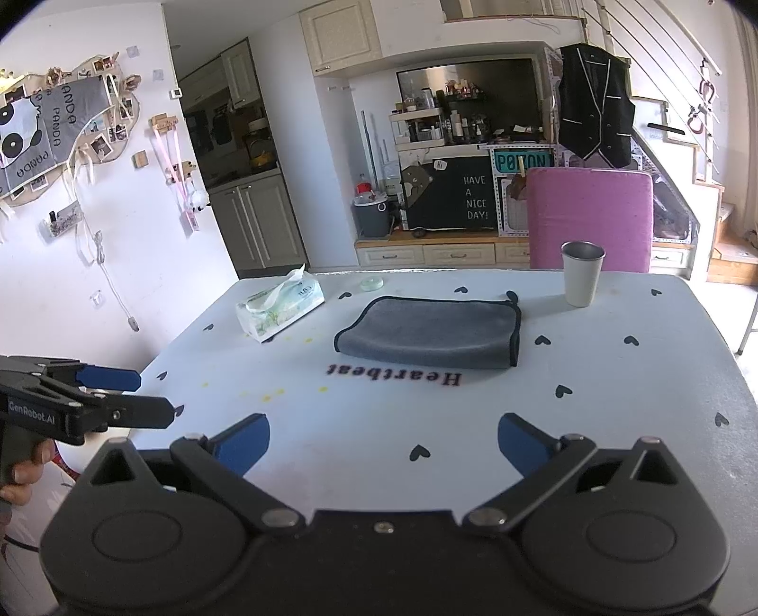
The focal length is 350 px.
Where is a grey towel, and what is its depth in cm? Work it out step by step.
Location: (396, 330)
Opposite edges: (343, 330), (519, 330)
Span in the image = 519 - 343 = 176 px
Physical span ≈ 30.2 cm
Depth = focal length · physical span / span in the image = 350 · 30.2 / 176 = 60.1 cm
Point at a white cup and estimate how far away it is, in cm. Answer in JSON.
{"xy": [582, 270], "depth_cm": 54.0}
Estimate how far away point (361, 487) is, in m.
0.390
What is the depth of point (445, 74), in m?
1.965
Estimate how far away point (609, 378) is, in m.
0.436
